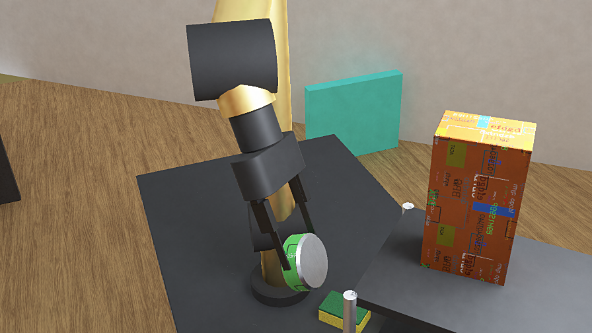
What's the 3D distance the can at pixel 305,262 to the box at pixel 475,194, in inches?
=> ~13.0 inches
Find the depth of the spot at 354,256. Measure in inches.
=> ~55.2 inches
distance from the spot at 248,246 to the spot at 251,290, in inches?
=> ~6.5 inches
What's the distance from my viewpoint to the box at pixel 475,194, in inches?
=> ~23.4 inches
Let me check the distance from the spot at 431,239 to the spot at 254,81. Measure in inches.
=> ~12.3 inches
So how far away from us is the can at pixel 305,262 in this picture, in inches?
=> ~33.6 inches
